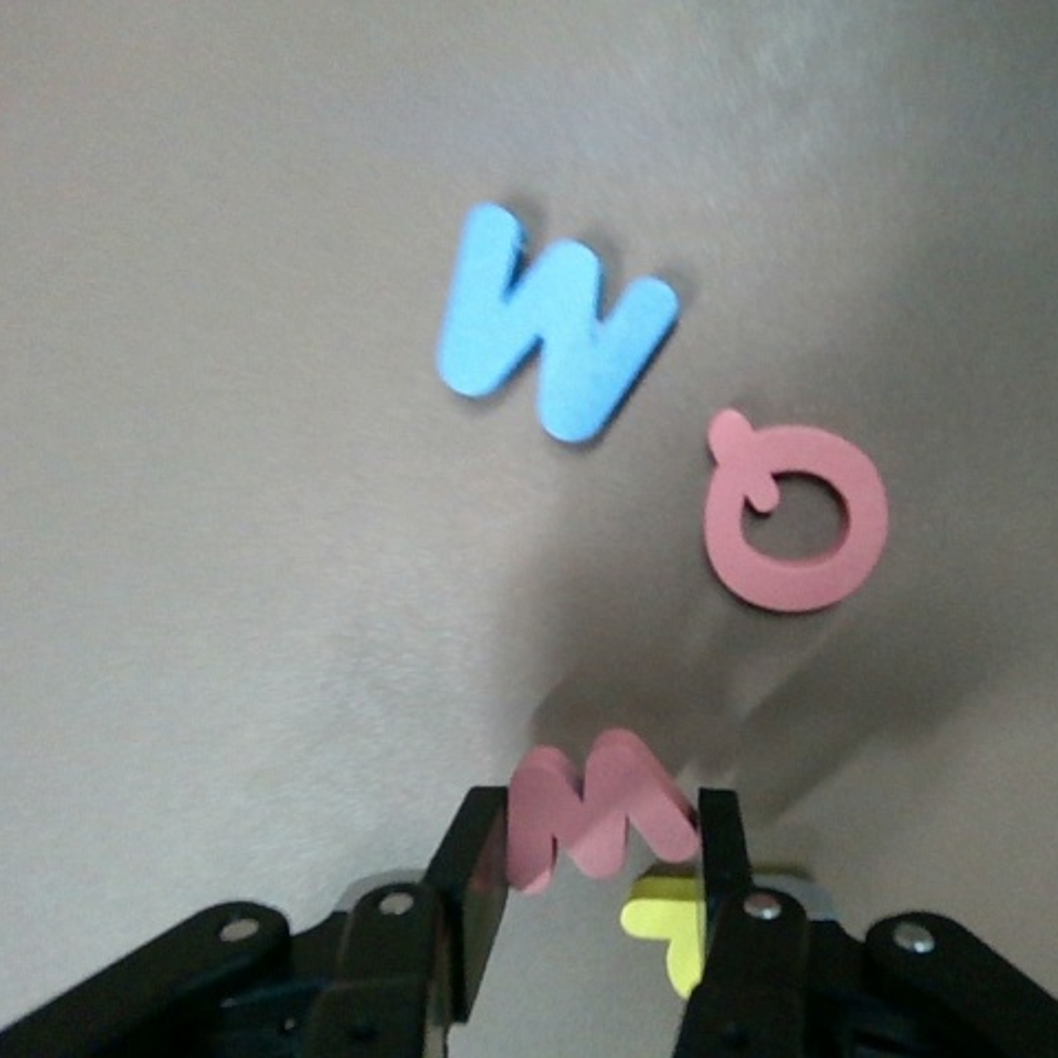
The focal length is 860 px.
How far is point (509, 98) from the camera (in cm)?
14.8
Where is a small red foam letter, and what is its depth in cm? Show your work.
Location: (570, 811)
Edge pixels: (508, 825), (679, 788)
Apparent span = √((679 − 508)² + (825 − 788)²) = 175 px
True span ≈ 3.1 cm
Depth = focal length × true span / apparent span = 860 × 3.1 / 175 = 15.2 cm
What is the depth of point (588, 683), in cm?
16.5
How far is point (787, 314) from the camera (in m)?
0.15
